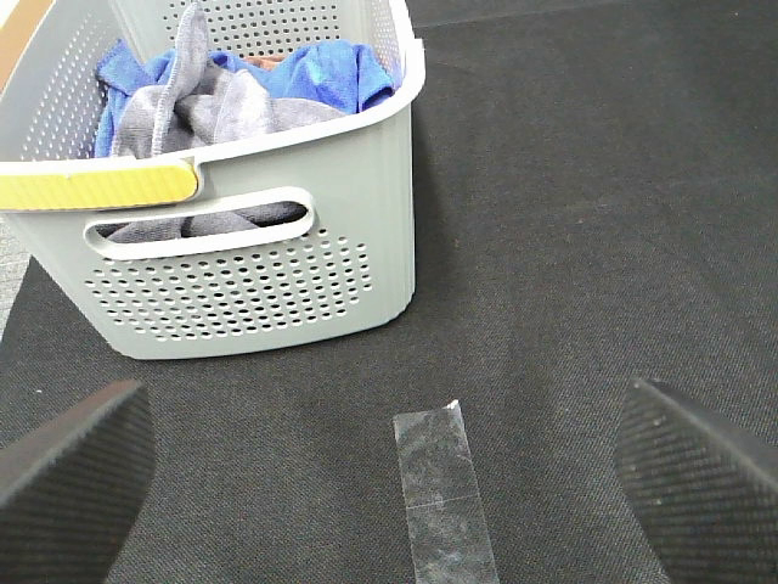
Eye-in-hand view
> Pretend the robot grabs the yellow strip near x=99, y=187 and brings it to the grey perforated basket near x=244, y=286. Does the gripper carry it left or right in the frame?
right
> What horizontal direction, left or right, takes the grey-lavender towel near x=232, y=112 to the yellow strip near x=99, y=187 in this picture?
left
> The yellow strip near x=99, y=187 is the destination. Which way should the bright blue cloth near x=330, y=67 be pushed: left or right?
left
